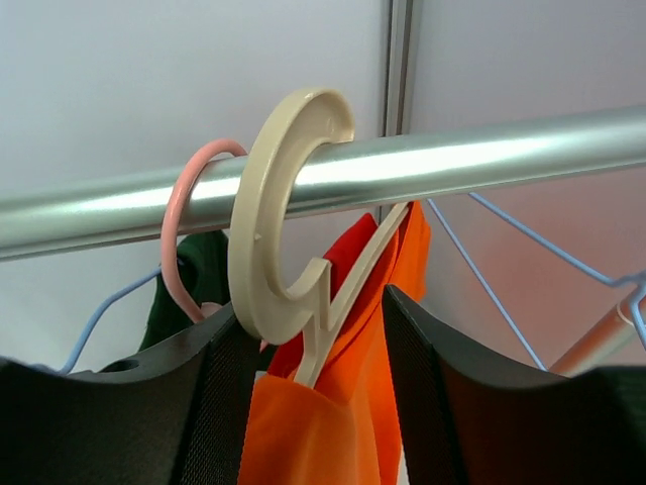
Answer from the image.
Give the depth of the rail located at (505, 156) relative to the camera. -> Approximately 4.5 inches.
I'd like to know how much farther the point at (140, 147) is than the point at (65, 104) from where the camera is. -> 2.2 inches, approximately.
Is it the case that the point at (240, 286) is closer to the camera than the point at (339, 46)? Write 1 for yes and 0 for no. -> 1
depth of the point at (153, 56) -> 13.8 inches, roughly.
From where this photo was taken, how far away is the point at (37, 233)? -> Estimated at 4.0 inches.
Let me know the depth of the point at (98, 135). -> About 14.8 inches.
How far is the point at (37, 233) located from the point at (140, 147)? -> I get 13.3 inches.
